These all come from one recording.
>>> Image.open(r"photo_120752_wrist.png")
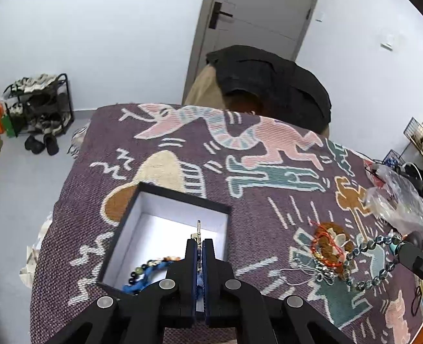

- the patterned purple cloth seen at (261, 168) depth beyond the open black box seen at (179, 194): 15.5 cm.
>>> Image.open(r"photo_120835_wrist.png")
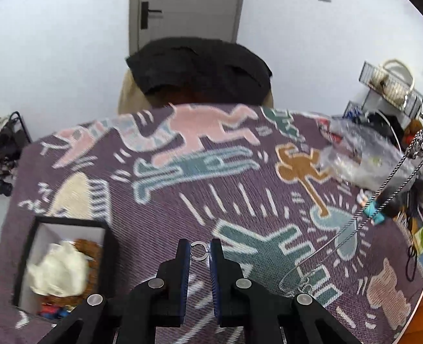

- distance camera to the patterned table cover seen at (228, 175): 33.6 cm.
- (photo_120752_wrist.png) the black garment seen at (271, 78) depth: 59.5 cm.
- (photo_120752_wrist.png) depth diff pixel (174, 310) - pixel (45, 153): -110.1 cm.
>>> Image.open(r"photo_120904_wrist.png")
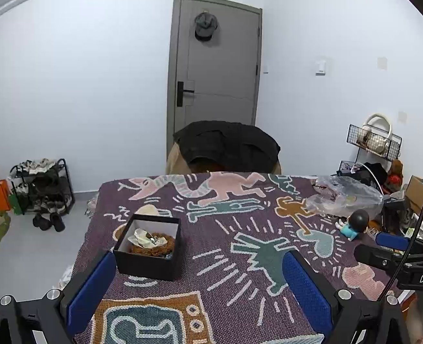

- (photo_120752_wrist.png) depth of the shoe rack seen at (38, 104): 110.5 cm.
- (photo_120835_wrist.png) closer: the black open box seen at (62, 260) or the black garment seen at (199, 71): The black open box.
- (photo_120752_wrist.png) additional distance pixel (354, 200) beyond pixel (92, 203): 16.3 cm.
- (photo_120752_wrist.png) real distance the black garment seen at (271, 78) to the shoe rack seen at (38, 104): 170.4 cm.
